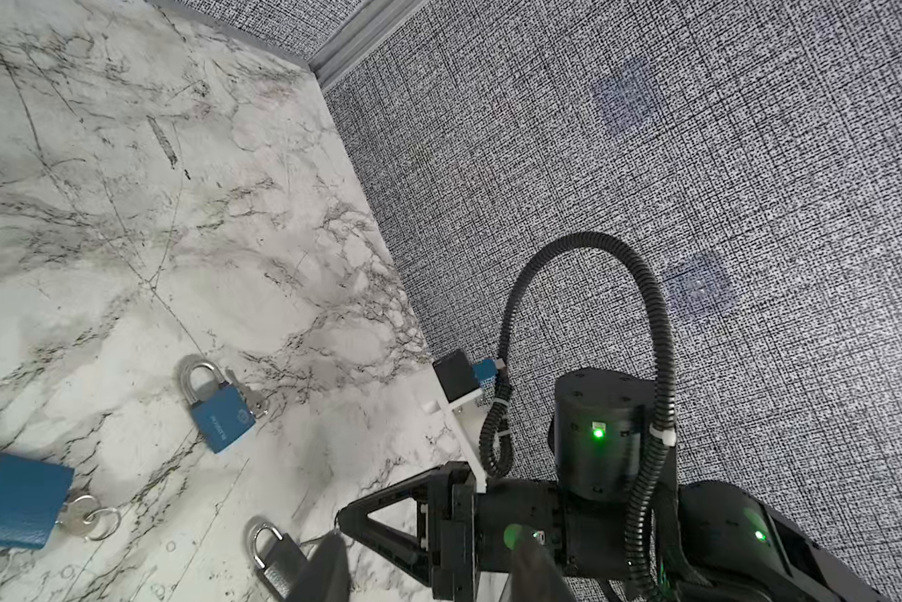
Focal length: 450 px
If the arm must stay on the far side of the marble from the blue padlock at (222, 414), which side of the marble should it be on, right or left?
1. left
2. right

1

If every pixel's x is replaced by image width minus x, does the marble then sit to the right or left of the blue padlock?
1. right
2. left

1

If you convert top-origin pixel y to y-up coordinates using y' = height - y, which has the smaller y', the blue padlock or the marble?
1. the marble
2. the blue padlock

2

